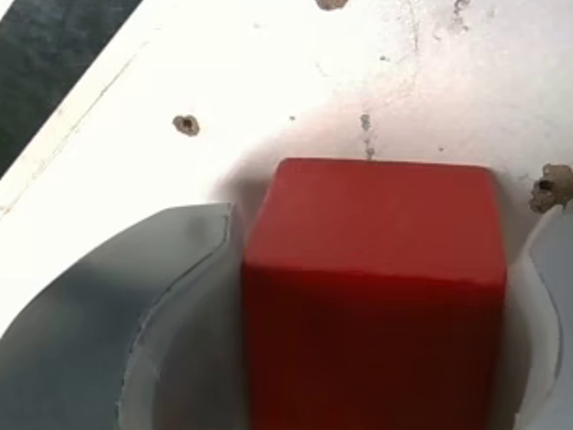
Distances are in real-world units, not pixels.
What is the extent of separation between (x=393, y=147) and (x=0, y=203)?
0.088 m

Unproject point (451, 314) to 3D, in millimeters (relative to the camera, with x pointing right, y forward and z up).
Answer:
(24, 108, -15)

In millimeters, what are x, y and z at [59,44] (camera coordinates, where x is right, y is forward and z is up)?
(-44, 142, 33)

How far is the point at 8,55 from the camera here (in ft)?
0.476

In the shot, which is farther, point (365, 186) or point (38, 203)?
point (38, 203)

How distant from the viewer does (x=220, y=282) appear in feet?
0.339

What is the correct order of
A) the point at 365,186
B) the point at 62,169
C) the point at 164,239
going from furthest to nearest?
the point at 62,169, the point at 365,186, the point at 164,239

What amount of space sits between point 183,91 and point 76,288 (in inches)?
2.29

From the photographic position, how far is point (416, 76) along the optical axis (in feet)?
0.441

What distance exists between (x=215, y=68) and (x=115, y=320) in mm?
65

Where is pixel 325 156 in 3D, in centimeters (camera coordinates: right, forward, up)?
(0.7, 14.5, 1.1)

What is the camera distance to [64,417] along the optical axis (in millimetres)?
76

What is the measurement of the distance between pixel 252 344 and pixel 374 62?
55mm

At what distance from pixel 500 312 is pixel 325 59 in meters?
0.056

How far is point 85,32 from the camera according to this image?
14.0 cm

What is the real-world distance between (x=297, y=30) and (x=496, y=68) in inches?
1.39

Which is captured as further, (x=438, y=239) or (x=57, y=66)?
(x=57, y=66)

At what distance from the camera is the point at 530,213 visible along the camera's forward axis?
14.4cm

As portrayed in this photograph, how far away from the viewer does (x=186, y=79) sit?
0.465ft

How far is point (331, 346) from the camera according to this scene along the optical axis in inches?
4.46

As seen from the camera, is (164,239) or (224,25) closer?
(164,239)

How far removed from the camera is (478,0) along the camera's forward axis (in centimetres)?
12.7

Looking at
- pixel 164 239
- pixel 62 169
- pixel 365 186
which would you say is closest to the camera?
pixel 164 239
